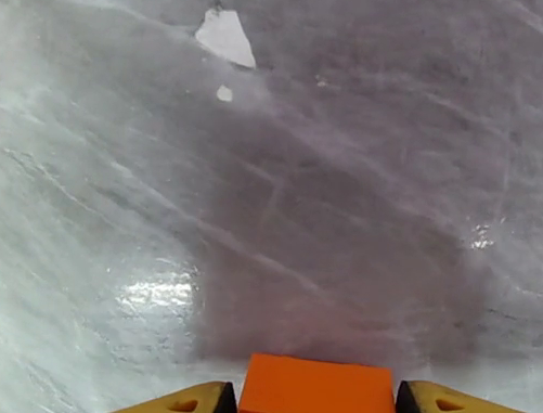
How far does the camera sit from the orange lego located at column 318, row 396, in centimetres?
8.5 centimetres.
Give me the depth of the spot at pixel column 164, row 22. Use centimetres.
8.3 centimetres.
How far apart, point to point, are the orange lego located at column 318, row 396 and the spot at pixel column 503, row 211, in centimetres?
5.3 centimetres.
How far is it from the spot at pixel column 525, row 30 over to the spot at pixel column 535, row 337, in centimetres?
7.2 centimetres.
